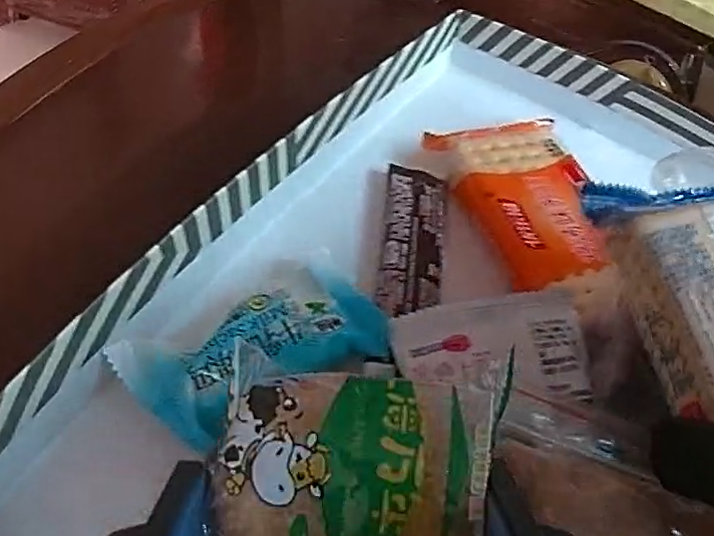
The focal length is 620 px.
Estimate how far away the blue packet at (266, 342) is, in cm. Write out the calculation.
True span ≈ 7.8 cm
Opposite edges: (145, 408), (359, 292)
Apparent span = √((359 − 145)² + (408 − 292)²) = 243 px
Distance = focal length × true span ÷ apparent span = 620 × 7.8 ÷ 243 = 19.9 cm
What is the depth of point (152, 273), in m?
0.191
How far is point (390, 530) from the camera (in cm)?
10.5
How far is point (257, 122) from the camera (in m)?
0.291
